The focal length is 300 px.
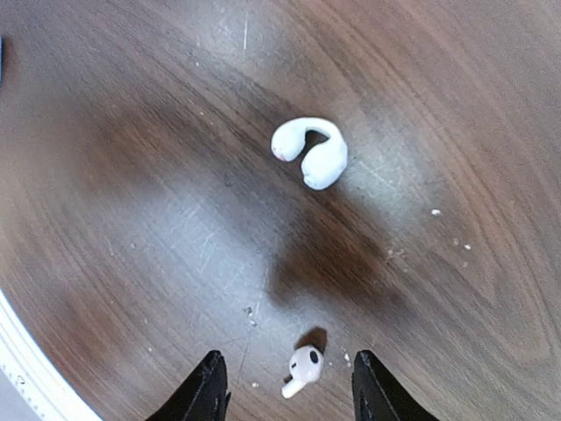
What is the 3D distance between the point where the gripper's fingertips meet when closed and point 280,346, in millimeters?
36

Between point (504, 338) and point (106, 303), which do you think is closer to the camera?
point (504, 338)

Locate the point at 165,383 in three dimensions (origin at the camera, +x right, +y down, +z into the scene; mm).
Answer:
(-70, 102, 143)

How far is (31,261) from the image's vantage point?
15.0 centimetres

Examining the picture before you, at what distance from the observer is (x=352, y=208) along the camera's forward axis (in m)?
0.113

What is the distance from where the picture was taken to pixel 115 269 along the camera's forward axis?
0.446 ft

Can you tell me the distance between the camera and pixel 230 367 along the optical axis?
133 mm

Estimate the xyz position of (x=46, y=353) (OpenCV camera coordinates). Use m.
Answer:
(-0.191, 0.116, 0.165)

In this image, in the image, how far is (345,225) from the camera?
11.4 centimetres

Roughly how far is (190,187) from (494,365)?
173mm

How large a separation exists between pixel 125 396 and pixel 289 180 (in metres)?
0.180

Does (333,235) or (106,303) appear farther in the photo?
(106,303)

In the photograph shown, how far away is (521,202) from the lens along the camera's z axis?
0.329 feet

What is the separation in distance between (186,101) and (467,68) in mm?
119

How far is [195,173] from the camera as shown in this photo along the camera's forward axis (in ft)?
0.396

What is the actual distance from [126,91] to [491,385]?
24.0 cm

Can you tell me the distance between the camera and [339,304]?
11.9cm

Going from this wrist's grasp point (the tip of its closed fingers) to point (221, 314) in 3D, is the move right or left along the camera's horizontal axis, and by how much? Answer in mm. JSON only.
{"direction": "left", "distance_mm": 31}

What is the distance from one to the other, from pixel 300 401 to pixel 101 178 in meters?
0.151

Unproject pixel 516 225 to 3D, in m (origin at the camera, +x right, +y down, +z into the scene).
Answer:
(0.101, 0.007, 0.102)

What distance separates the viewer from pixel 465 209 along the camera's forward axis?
10.5 cm

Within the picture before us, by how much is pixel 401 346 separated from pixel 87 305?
0.173m

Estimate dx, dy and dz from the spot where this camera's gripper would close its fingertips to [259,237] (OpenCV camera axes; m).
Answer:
(-0.012, -0.043, 0.028)

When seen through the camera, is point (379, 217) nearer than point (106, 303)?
Yes

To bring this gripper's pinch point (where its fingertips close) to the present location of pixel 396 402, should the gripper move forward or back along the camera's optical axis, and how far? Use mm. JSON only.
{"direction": "back", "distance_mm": 33}
